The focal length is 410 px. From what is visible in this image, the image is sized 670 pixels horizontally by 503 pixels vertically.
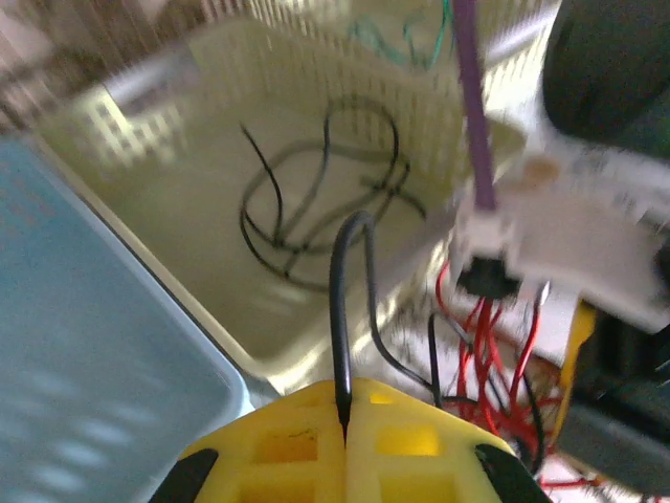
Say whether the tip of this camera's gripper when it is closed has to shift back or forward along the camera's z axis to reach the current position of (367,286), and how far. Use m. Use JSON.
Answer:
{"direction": "forward", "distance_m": 0.094}

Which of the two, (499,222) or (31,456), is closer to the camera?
(499,222)

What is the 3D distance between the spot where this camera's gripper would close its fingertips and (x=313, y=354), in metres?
0.081

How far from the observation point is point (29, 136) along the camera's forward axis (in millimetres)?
293

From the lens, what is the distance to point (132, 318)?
0.941 ft

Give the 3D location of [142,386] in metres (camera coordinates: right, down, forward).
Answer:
(-0.124, 0.085, 0.257)

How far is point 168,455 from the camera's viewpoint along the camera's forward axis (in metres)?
0.231

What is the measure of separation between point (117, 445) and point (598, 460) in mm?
248

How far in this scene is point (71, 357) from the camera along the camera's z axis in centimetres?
27.4

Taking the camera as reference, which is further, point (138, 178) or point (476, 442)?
point (138, 178)

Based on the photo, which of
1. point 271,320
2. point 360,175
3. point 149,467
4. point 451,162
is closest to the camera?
point 149,467

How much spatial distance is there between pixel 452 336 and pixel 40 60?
0.508 m

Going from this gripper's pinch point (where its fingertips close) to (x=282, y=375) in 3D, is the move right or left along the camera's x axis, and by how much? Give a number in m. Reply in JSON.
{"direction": "left", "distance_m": 0.025}

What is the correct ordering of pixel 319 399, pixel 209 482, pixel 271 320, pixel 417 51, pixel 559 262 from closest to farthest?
pixel 209 482 → pixel 319 399 → pixel 559 262 → pixel 271 320 → pixel 417 51

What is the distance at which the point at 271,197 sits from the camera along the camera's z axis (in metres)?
0.342

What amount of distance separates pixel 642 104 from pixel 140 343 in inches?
11.45

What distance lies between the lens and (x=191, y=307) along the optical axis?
0.193 m

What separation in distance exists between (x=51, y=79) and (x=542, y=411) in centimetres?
56.7

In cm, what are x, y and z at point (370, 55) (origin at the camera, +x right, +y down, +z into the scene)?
(2.4, -15.0, 30.9)

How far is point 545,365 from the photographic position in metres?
0.239

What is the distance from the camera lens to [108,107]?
0.330 metres

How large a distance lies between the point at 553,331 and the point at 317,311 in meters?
0.150

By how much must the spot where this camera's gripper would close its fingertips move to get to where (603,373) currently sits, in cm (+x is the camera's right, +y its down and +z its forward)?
(8.9, 0.7, 4.5)

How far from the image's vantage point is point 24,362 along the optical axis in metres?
0.276

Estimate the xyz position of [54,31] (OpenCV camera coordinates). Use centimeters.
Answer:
(-30.4, -23.6, 43.3)

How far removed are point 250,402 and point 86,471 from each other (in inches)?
5.49

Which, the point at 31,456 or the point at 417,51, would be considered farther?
the point at 417,51
